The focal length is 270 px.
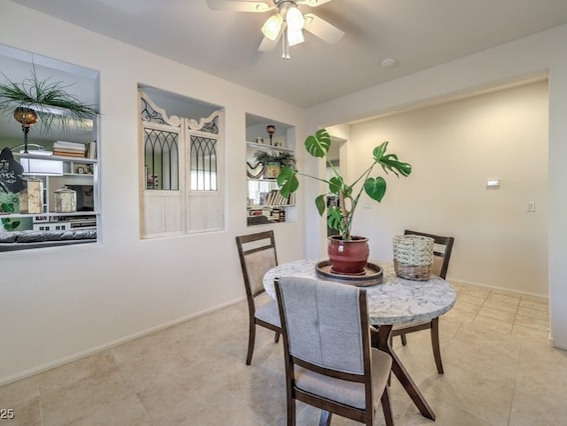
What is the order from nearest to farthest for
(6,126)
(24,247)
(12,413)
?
(12,413), (24,247), (6,126)

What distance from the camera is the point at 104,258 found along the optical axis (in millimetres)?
2172

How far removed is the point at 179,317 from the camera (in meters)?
2.65

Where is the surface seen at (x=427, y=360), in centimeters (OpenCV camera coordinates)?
(106, 108, 205)

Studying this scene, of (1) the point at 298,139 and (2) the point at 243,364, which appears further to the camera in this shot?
(1) the point at 298,139

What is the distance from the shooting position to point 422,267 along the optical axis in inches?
62.0

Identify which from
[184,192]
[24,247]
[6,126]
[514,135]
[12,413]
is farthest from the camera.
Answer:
[6,126]

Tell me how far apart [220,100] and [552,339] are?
3659 millimetres

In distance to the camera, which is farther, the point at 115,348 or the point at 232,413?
the point at 115,348

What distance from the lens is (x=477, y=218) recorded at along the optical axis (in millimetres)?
3643

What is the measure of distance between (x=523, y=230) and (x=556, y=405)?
2350mm

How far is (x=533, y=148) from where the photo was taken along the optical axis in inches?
128

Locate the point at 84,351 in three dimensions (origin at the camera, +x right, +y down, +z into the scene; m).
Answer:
(-1.53, 1.06, 2.07)

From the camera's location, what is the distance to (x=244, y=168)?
3.24 m

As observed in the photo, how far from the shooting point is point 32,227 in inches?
192

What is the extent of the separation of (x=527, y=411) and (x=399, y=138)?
11.6 ft

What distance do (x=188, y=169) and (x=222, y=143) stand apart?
51cm

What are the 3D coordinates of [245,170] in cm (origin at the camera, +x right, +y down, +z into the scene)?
(-46, -50, 325)

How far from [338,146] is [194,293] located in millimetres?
3592

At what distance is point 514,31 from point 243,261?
9.11 feet

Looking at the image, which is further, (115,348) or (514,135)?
(514,135)

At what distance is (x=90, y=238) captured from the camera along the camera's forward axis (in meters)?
2.40

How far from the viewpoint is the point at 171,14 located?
1913mm
